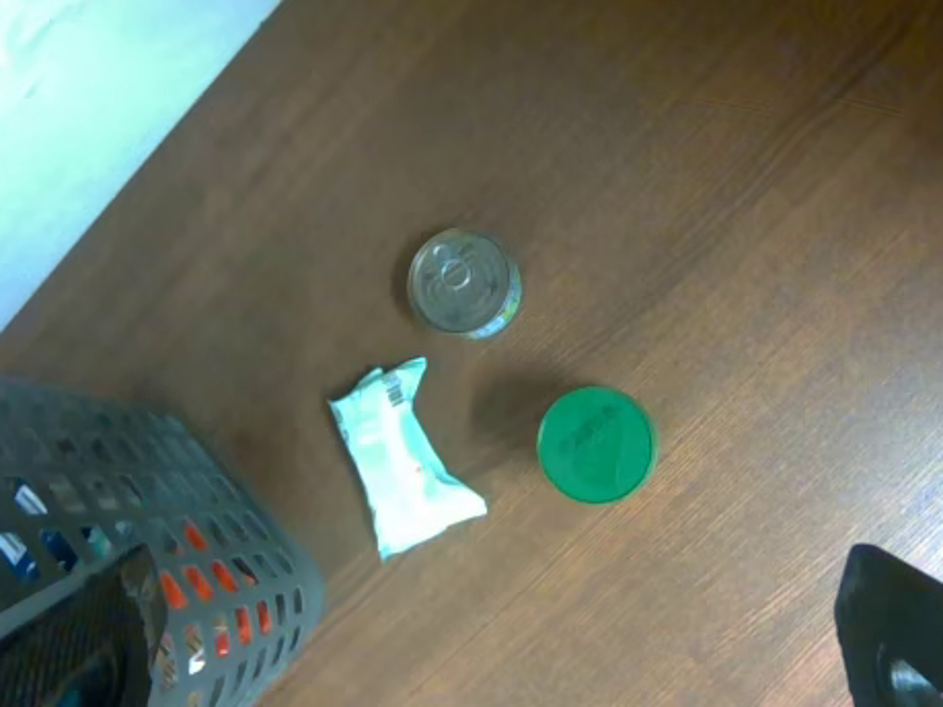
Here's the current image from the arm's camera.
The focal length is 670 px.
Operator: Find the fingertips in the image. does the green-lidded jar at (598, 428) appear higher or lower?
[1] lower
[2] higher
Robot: 2
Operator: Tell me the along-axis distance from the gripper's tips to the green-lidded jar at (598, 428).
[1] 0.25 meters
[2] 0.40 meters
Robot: 1
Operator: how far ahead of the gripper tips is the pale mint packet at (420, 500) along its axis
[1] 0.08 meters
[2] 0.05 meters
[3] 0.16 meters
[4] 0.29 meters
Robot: 4
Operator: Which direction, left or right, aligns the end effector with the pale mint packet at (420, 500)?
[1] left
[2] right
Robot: 1
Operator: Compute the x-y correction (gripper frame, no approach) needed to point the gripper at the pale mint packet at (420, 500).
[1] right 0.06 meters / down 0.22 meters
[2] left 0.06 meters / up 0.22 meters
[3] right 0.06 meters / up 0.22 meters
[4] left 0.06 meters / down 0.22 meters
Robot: 4
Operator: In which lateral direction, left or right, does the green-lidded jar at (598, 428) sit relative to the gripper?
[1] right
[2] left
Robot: 1
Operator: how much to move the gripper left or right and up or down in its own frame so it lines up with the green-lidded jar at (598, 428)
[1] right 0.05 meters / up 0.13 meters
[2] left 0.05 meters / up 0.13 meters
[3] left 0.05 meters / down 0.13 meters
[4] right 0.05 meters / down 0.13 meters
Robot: 4
